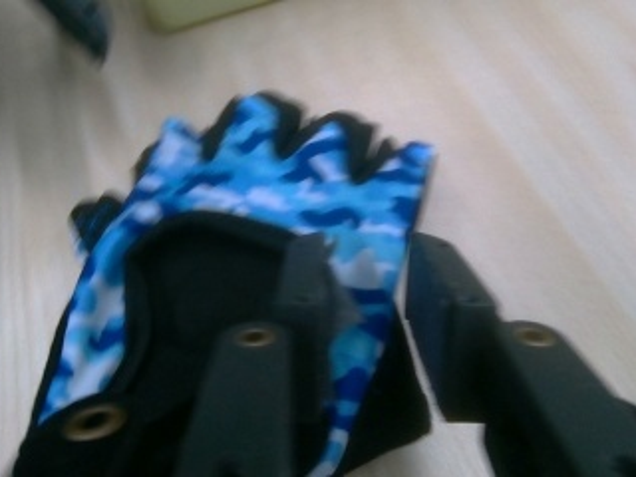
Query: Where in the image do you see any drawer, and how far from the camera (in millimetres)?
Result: I don't see any drawer in this image.
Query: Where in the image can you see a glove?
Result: [245, 187]
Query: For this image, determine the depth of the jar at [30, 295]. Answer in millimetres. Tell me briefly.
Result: I can't answer that: there isn't a jar in the photo.
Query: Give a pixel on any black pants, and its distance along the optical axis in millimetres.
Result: I can't spot any black pants.
